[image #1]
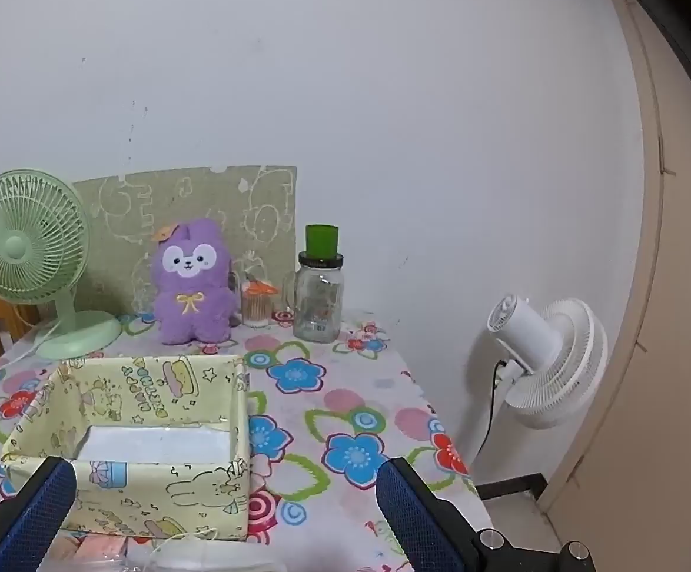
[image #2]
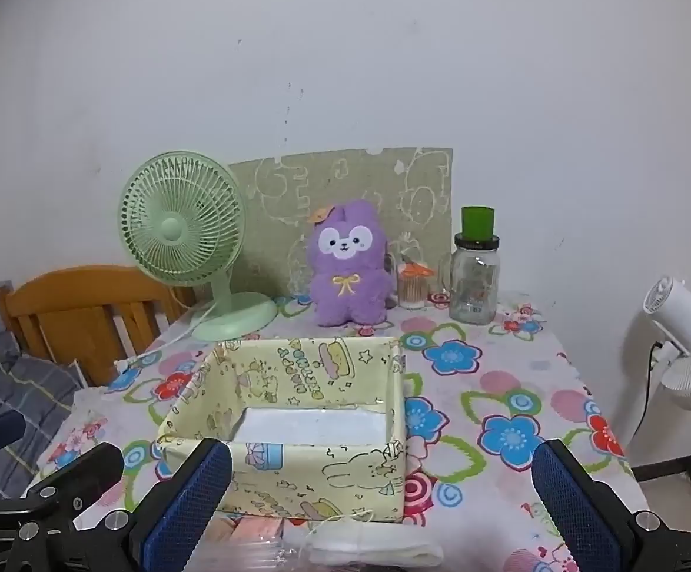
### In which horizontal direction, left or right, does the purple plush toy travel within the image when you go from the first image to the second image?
right

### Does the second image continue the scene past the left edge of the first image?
yes

